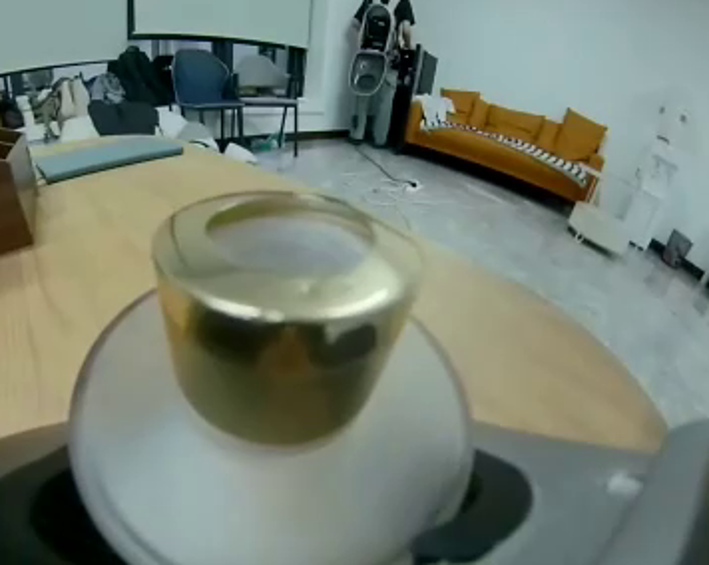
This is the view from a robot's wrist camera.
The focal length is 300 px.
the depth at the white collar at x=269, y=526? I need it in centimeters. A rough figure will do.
5 centimeters
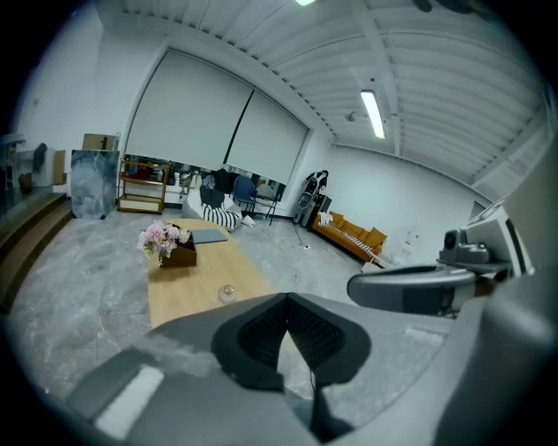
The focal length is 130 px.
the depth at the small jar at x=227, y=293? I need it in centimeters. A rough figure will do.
37 centimeters
